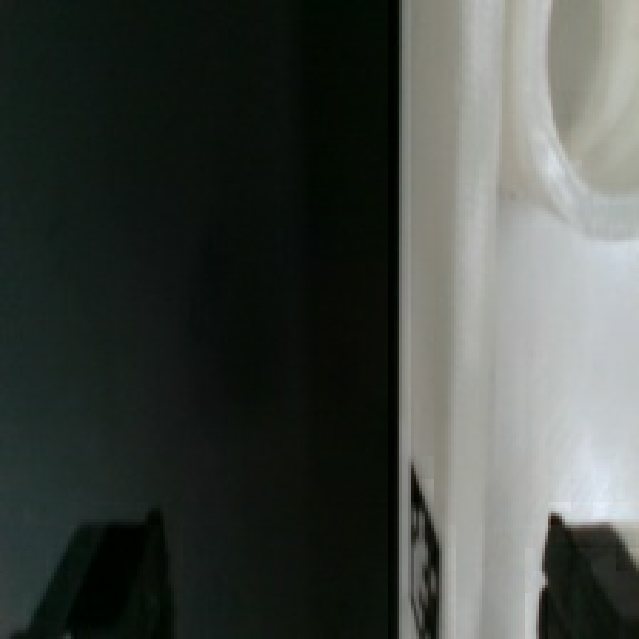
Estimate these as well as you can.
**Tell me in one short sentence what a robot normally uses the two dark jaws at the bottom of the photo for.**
They are normally used to grip and hold objects.

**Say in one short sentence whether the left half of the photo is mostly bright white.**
No, the left half is mostly very dark.

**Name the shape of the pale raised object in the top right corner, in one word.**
Ring

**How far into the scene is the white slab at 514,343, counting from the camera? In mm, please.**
Maybe 101 millimeters.

